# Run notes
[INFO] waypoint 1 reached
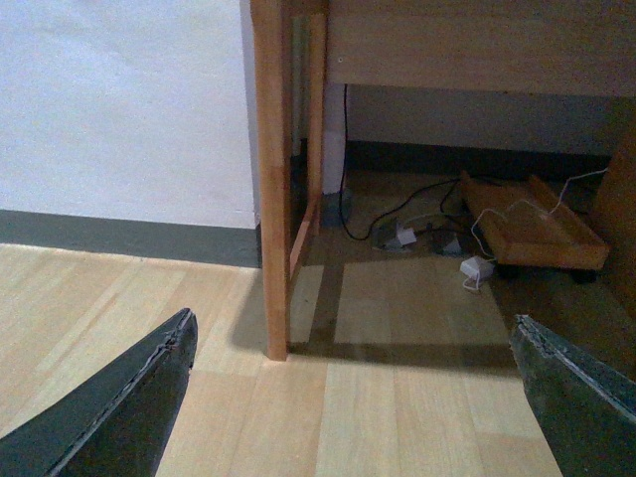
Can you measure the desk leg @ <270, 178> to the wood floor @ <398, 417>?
17.0 in.
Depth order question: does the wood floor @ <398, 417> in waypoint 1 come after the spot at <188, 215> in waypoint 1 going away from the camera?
No.
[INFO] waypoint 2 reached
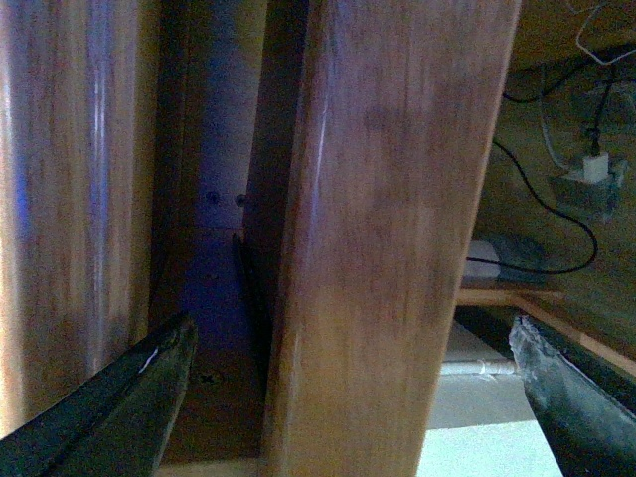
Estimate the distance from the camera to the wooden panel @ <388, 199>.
3.6 in.
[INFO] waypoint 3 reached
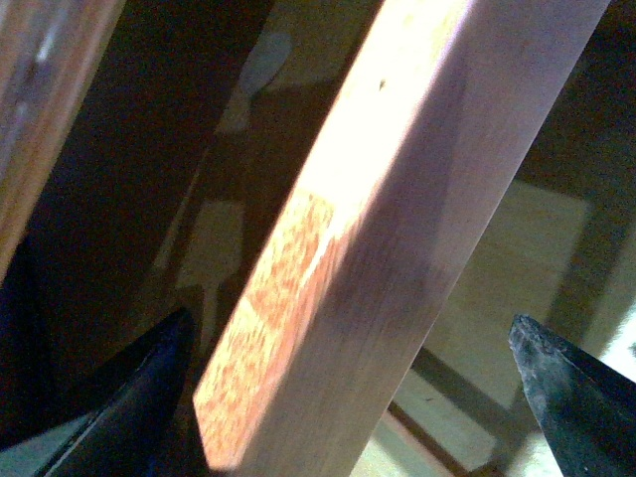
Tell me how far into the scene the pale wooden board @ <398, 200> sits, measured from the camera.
3.0 in.
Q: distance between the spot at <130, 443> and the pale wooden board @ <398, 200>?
2.7 in.
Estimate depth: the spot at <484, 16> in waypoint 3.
2.7 in.
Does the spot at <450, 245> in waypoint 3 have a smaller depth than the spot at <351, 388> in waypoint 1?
Yes.
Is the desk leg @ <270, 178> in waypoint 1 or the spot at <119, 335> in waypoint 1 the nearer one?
The desk leg @ <270, 178> in waypoint 1.
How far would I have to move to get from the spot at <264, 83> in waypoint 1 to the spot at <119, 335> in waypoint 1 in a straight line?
23.3 in.
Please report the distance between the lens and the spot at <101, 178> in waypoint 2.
3.0 in.
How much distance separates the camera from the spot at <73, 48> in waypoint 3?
2.5 in.
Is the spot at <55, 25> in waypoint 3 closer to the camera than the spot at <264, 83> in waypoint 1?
Yes.
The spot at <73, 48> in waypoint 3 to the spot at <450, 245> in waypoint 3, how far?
3.3 in.
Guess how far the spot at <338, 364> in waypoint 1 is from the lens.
29.1 in.
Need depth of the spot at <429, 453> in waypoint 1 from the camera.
23.2 in.
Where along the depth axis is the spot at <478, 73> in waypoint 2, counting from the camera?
3.5 in.
